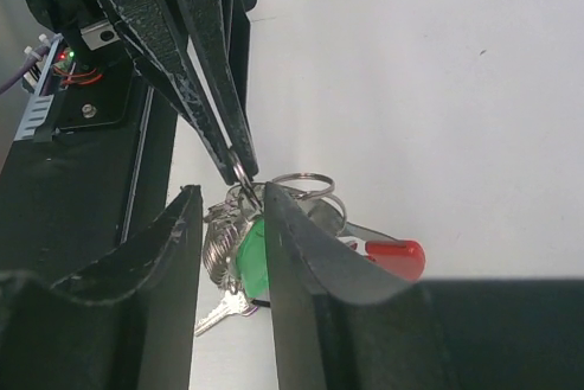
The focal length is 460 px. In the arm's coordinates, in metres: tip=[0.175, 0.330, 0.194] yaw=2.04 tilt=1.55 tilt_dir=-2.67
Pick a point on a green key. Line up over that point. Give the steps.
Green key: at (250, 260)
Spot straight below the gripper: (243, 224)
Offset right in the image ~ 0.001 m
Offset up in the image ~ -0.009 m
Image right, in the arm's axes = (cos(yaw), sin(yaw)) = (cos(2.04), sin(2.04)) = (-0.452, 0.892)
Image up, in the arm's axes = (-sin(yaw), cos(yaw)) = (-0.892, -0.452)
Move = offset right * image right + offset up * image up = 0.001 * (-0.452, 0.892) + (-0.009) * (-0.892, -0.452) = (0.008, 0.005) m
Target = tip + move = (0.175, 0.330) + (0.008, 0.005) = (0.183, 0.335) m
Distance to move = sqrt(0.008**2 + 0.005**2) = 0.009 m
Lined up before moving (within 0.02 m)? 0.009 < 0.02, so yes
